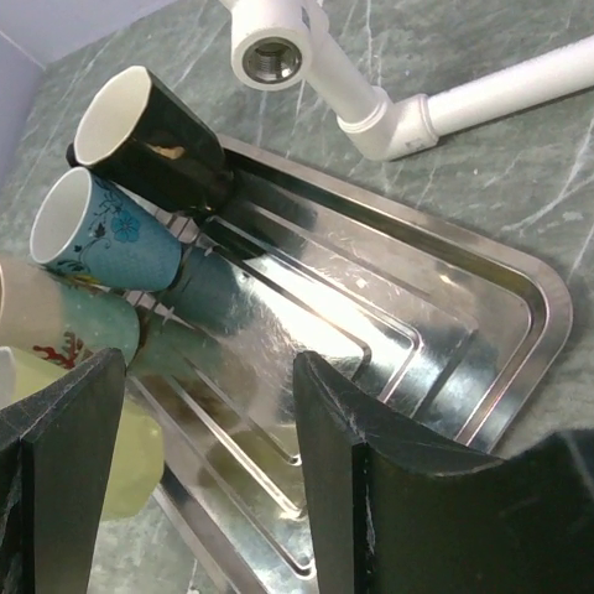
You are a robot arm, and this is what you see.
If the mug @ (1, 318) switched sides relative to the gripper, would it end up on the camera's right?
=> yes
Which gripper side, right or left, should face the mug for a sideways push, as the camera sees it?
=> left
